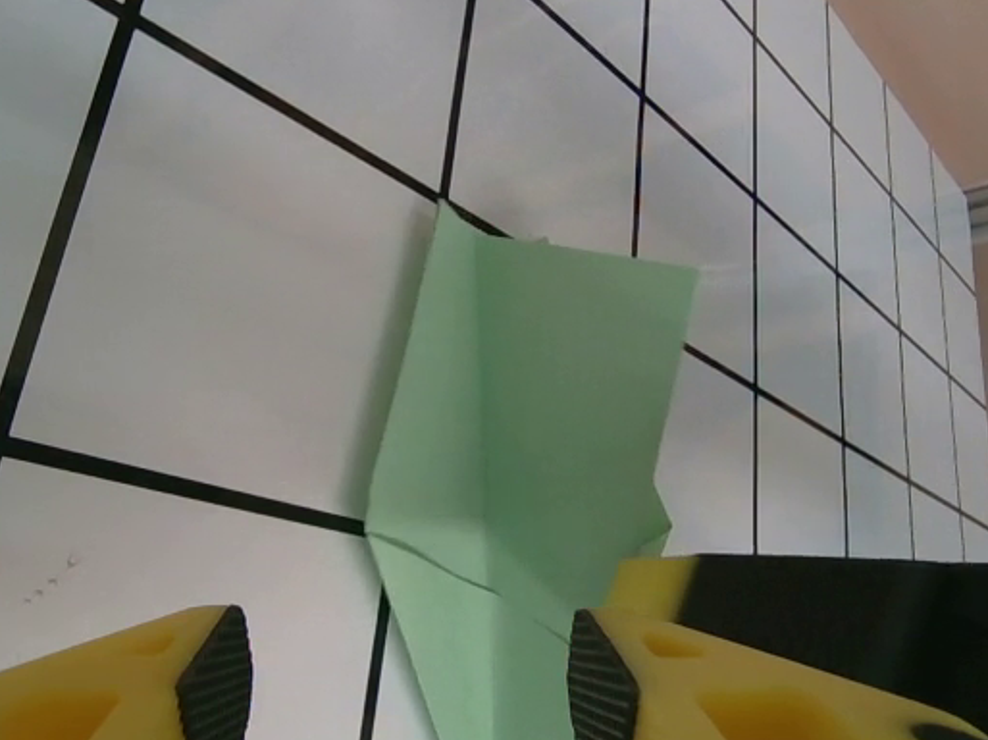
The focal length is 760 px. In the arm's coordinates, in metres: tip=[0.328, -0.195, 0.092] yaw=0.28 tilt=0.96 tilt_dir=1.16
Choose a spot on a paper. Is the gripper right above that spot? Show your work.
Paper: at (538, 380)
Going straight down, the gripper lands at: (135, 600)
Offset right in the image ≈ 0.104 m
Offset up in the image ≈ 0.057 m
Image right, in the arm's axes = (cos(yaw), sin(yaw)) = (cos(0.28), sin(0.28)) = (0.961, 0.276)
Image up, in the arm's axes = (-sin(yaw), cos(yaw)) = (-0.276, 0.961)
Move = offset right × image right + offset up × image up = 0.104 × (0.961, 0.276) + 0.057 × (-0.276, 0.961) = (0.084, 0.083) m
Goal = tip + move = (0.328, -0.195) + (0.084, 0.083) = (0.412, -0.112) m
Distance to move = √(0.084² + 0.083²) = 0.118 m
Lined up (within 0.02 m)? 0.118 ≥ 0.02, so no
